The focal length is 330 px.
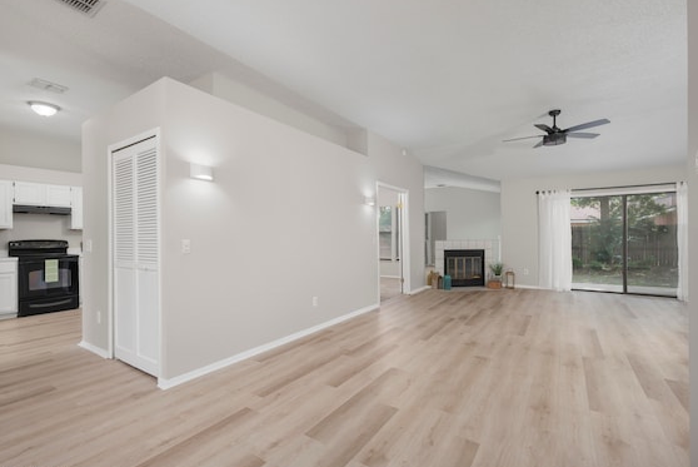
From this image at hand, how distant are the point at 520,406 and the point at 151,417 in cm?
257

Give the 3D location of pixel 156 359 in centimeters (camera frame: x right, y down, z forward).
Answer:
(-163, 107, 268)

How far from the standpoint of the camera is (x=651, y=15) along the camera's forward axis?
2.62 m

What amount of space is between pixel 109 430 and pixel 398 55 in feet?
12.3

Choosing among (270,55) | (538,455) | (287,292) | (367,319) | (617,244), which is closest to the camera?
(538,455)

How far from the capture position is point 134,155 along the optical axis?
289cm

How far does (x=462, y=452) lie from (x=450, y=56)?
3.23 meters

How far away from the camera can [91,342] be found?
3397 mm

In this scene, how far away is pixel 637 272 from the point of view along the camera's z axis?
7.37 metres

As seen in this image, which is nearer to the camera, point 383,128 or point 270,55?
point 270,55

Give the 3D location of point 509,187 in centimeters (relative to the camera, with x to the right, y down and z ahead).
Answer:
(407, -119, 864)

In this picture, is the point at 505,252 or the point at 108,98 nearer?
the point at 108,98

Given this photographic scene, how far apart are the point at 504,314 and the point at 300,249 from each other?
11.5 feet

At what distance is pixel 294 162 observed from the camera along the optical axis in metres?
3.94

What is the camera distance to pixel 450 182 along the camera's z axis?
9.74 meters

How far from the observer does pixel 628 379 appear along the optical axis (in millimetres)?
2921

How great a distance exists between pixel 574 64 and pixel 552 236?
18.2 feet

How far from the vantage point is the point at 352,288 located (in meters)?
5.01

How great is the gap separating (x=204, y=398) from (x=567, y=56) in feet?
14.3

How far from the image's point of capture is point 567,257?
309 inches

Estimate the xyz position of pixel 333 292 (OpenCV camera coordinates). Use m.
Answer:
(-0.24, 0.82, 4.60)

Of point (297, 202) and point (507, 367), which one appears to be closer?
point (507, 367)

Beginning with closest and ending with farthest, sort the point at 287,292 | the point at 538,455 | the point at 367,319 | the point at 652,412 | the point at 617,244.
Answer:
the point at 538,455 → the point at 652,412 → the point at 287,292 → the point at 367,319 → the point at 617,244
